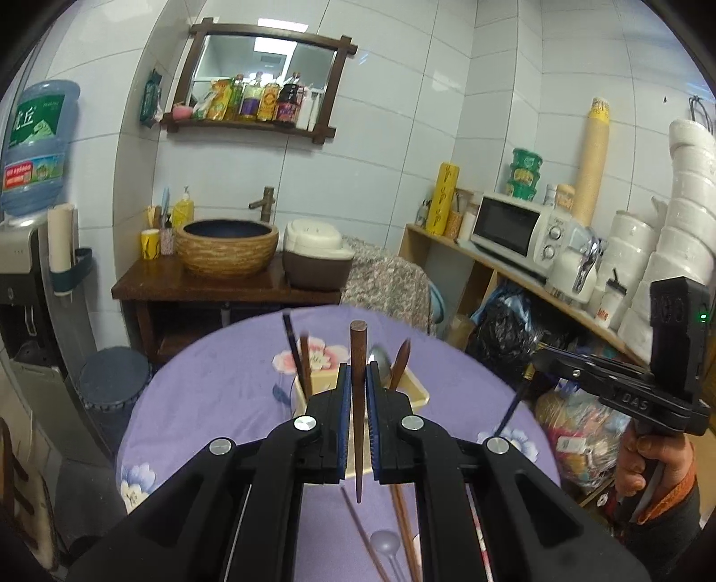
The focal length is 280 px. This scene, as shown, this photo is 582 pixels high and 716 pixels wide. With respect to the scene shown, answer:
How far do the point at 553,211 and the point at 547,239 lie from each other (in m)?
0.105

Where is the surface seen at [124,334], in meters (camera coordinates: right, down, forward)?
(-0.845, 0.120, 0.716)

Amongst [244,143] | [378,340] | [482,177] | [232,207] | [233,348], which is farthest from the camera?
[482,177]

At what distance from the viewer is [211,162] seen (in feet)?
3.063

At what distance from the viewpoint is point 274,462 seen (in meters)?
0.060

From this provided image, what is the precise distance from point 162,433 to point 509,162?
1.527 m

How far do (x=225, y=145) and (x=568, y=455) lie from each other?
5.364 ft

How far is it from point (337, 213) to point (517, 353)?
0.986m

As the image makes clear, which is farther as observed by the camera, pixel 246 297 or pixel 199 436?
pixel 246 297

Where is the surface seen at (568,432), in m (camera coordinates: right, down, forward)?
(0.587, 0.370, 0.537)

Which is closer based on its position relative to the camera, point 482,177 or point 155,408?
point 155,408

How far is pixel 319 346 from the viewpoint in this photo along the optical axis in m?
0.599

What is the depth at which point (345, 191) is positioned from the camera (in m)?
1.232

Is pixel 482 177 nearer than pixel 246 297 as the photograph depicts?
No

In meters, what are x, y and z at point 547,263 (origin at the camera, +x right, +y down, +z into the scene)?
(0.655, -0.130, 0.790)

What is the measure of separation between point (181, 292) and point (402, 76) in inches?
54.10

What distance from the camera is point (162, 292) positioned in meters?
0.679

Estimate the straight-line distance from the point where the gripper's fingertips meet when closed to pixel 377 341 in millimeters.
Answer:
525

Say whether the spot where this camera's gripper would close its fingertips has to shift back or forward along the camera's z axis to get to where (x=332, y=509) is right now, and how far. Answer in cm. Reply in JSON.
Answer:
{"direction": "forward", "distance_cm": 14.5}

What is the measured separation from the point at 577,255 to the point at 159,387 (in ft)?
3.535

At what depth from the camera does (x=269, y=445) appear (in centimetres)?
6.6

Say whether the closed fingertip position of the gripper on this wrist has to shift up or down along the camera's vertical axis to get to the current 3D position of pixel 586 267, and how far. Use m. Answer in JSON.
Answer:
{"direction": "up", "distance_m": 0.133}

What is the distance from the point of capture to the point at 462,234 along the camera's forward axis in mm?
1193

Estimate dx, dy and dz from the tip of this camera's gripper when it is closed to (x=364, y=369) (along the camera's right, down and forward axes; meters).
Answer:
(0.002, -0.005, -0.012)

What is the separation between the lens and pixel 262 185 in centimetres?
107.2

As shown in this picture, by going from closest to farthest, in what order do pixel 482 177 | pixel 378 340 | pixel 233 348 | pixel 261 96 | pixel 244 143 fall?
pixel 233 348 < pixel 378 340 < pixel 261 96 < pixel 244 143 < pixel 482 177

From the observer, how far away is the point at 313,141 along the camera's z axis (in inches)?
41.77
